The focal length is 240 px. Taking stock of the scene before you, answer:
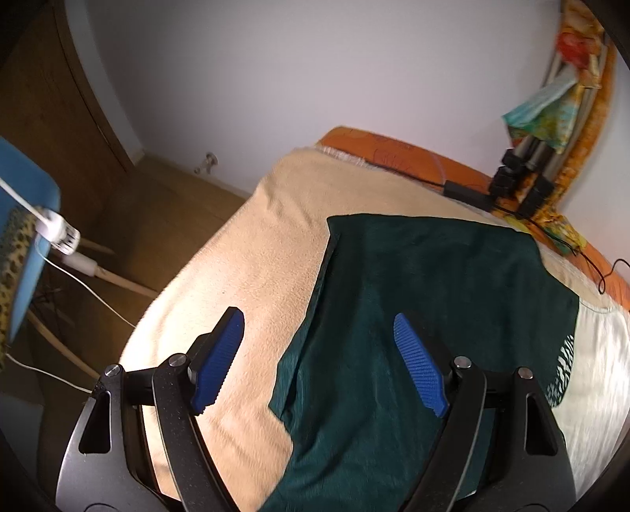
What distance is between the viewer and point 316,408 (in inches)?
5.62

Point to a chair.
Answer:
[31, 244]

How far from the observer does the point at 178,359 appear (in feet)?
0.232

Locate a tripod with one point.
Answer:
(539,193)

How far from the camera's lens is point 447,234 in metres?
0.206

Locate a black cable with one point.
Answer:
(590, 263)

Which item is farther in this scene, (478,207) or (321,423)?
(478,207)

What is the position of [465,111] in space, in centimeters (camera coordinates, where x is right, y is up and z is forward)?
(18.7, 17.2, 22.6)

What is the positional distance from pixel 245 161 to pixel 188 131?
0.864 ft

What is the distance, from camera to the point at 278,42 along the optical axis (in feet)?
0.894

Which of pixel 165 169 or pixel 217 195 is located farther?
pixel 165 169

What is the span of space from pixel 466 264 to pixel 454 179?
0.139 meters

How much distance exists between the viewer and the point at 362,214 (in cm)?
22.6

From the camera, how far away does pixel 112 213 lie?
0.824 metres

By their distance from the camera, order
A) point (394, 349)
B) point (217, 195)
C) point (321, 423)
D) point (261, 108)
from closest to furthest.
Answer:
point (321, 423)
point (394, 349)
point (261, 108)
point (217, 195)

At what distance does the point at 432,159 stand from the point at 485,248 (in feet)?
0.523

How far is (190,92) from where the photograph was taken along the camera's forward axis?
0.468m

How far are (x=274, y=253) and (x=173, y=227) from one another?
68.8 cm

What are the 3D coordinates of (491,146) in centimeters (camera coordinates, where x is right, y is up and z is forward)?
(23.2, 13.5, 23.7)

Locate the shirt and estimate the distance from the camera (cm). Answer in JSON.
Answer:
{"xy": [413, 299], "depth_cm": 18.0}

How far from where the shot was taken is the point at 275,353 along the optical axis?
0.176 metres
